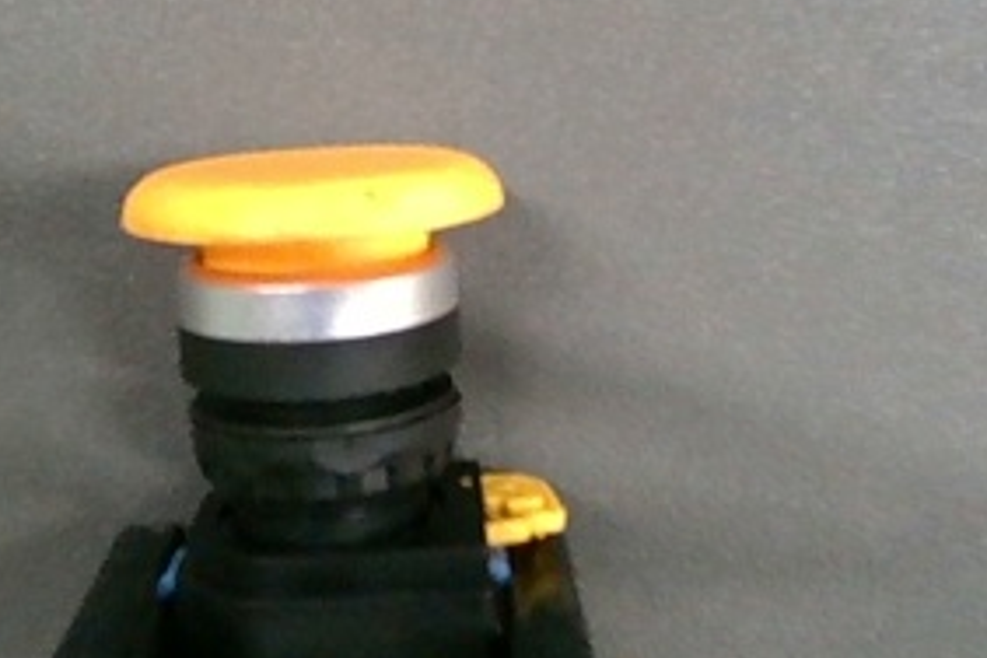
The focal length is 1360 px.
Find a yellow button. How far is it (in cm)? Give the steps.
Location: (316, 211)
Endpoints: (124, 213), (491, 213)
Size in pixels = 491 − 124 = 367 px
True size ≈ 3.7 cm
Distance = focal length × true size ÷ size in pixels = 1360 × 3.7 ÷ 367 = 13.7 cm
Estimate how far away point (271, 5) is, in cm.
16.1
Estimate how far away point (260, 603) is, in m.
0.133
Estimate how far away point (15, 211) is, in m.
0.161
